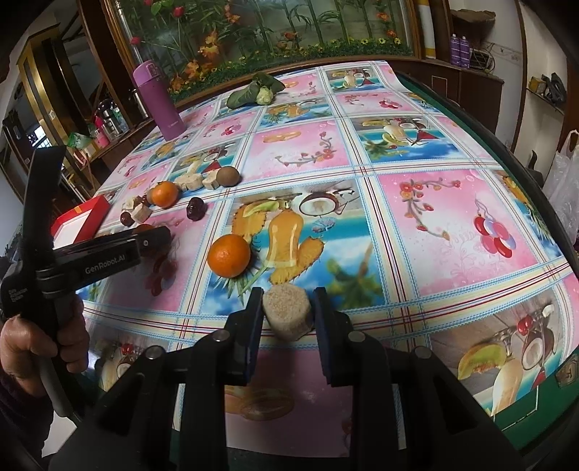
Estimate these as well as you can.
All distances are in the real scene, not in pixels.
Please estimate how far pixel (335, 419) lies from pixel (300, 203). Roughly 16.4 centimeters.
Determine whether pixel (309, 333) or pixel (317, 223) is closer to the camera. Pixel (309, 333) is closest.
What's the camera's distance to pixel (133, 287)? It's 17.9 centimeters away.
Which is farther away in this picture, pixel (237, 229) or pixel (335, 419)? Farther: pixel (237, 229)
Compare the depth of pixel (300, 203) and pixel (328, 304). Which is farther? Looks like pixel (300, 203).
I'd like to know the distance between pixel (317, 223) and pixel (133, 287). Somewhere around 18.6 centimeters.
